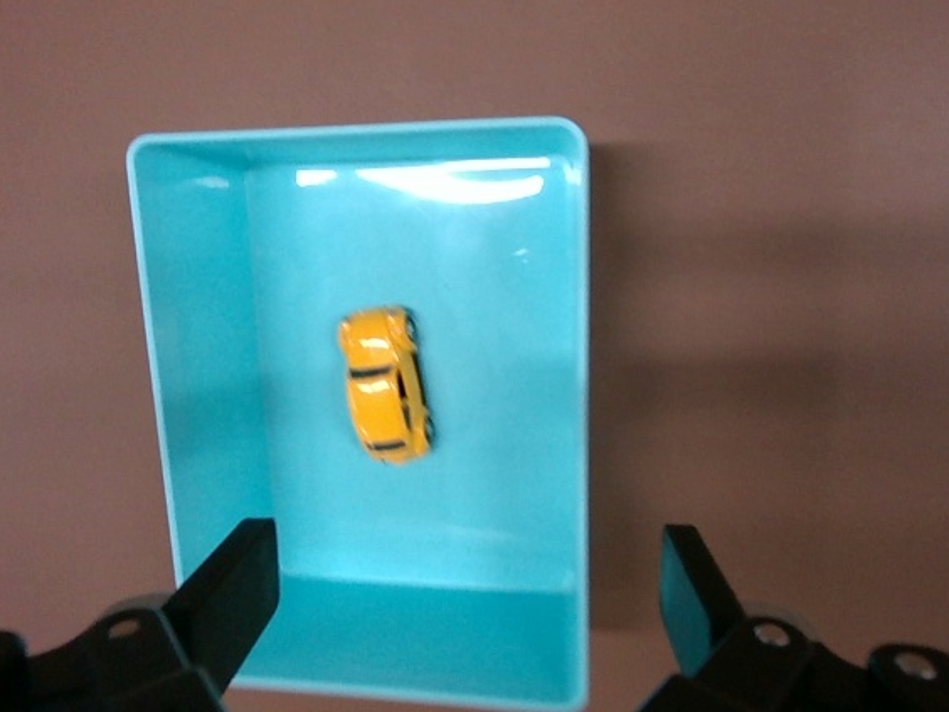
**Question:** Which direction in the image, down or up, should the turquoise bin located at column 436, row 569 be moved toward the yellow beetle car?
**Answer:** up

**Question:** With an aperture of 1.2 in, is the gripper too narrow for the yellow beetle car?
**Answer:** Yep

